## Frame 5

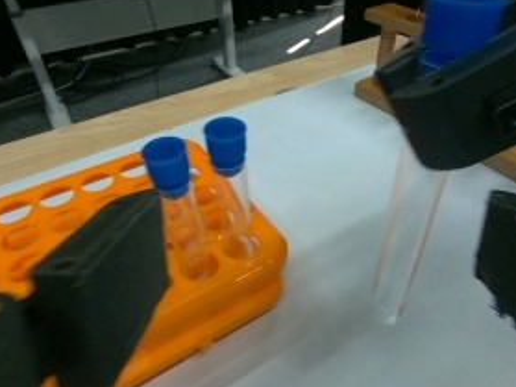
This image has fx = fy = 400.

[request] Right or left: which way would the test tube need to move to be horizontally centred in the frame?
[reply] right
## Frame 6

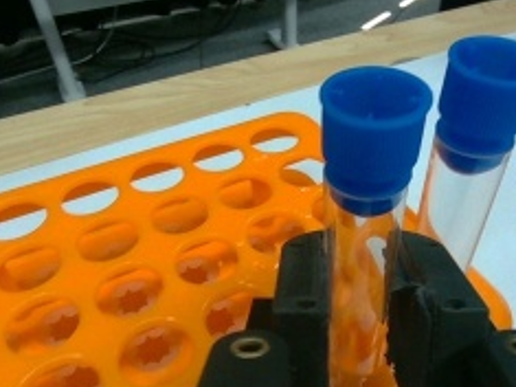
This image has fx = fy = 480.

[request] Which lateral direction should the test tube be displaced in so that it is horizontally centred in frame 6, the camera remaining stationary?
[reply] left
